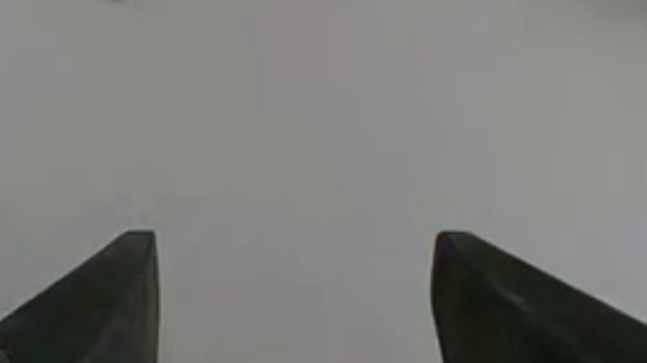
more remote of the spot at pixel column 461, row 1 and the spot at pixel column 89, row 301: The spot at pixel column 461, row 1.
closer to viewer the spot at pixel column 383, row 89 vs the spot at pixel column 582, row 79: The spot at pixel column 383, row 89.
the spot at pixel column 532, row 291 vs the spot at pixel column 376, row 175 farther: The spot at pixel column 376, row 175.
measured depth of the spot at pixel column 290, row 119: 0.17 m.
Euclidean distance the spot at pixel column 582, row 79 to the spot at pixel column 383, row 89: 0.06 m.
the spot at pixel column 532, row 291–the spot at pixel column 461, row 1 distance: 0.13 m.
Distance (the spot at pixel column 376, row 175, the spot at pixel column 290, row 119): 0.02 m.
